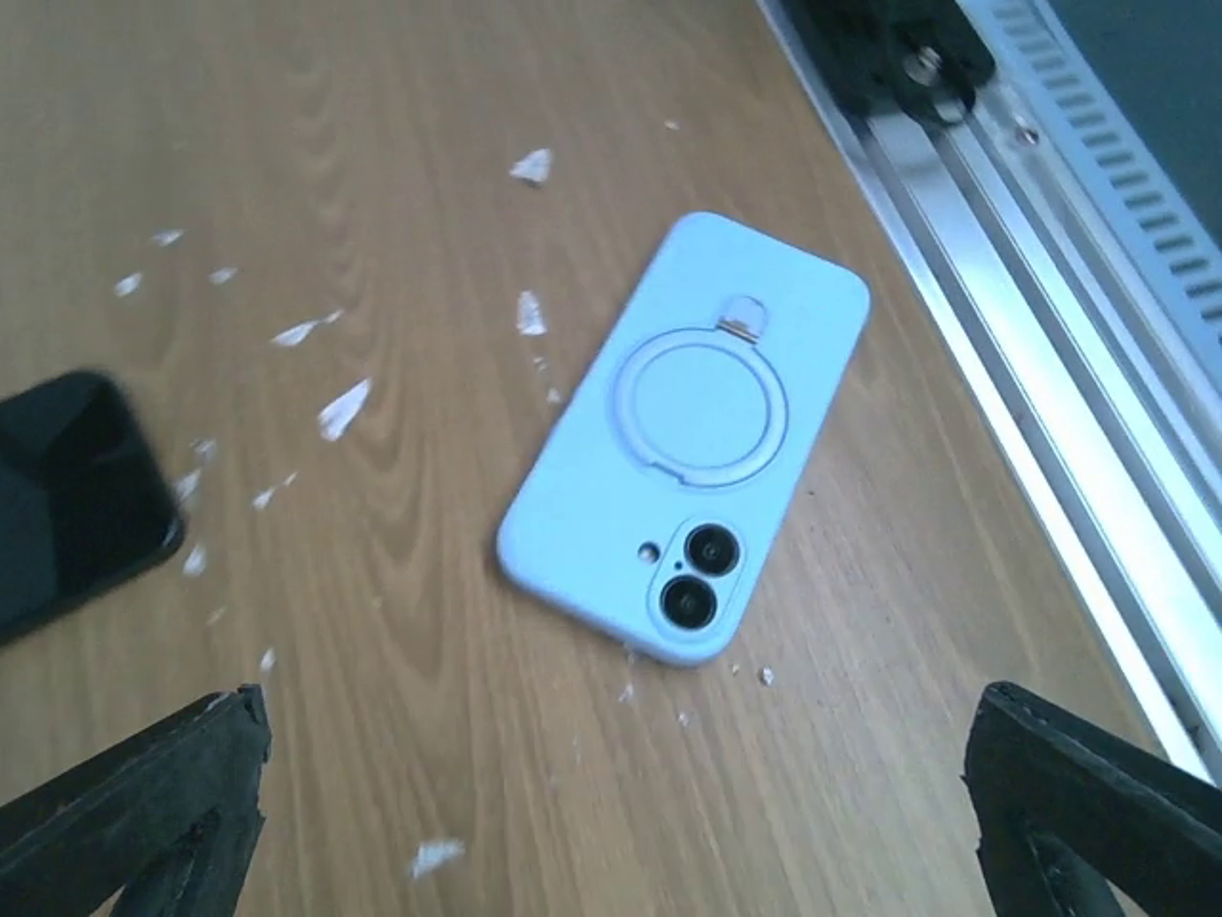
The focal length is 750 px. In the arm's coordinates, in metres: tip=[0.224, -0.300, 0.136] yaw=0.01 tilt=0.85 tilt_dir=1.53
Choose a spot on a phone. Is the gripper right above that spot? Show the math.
Phone: at (642, 520)
Spot straight below the gripper: (586, 760)
Error right in the image ≈ 0.016 m
Error up in the image ≈ 0.066 m
Image right, in the arm's axes = (cos(yaw), sin(yaw)) = (cos(0.01), sin(0.01)) = (1.000, 0.010)
Image up, in the arm's axes = (-sin(yaw), cos(yaw)) = (-0.010, 1.000)
Move = error right × image right + error up × image up = 0.016 × (1.000, 0.010) + 0.066 × (-0.010, 1.000) = (0.015, 0.066) m
New position = tip + move = (0.224, -0.300) + (0.015, 0.066) = (0.239, -0.234) m
Length of the move = √(0.015² + 0.066²) = 0.068 m
Lined up (within 0.02 m)? 0.068 ≥ 0.02, so no
